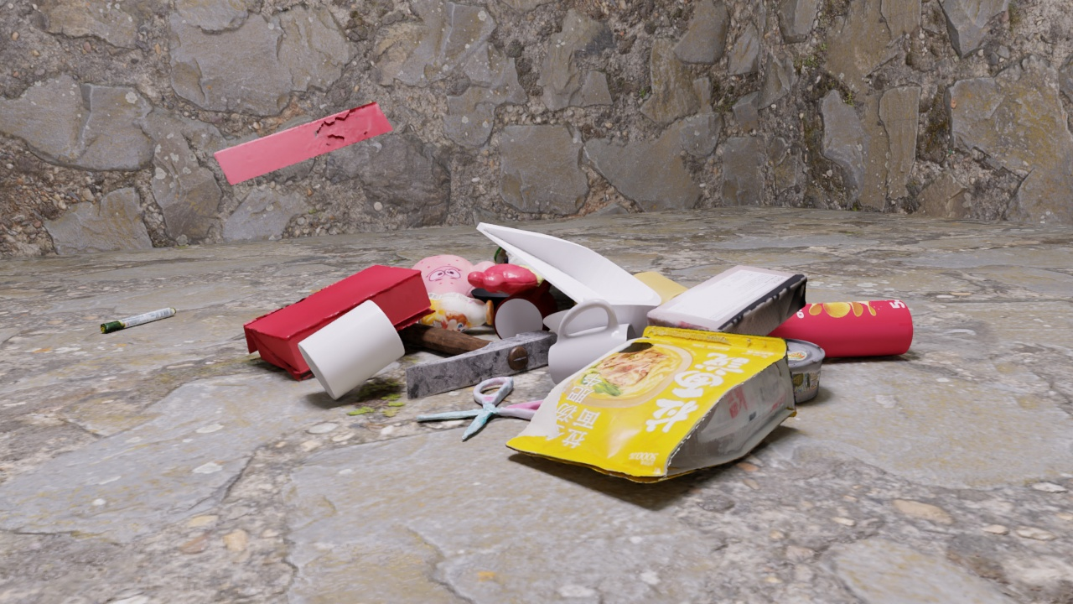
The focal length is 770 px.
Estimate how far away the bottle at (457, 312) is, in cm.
113.5
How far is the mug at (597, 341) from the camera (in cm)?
82.7
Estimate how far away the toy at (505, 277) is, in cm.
114.1
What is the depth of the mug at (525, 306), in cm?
106.2
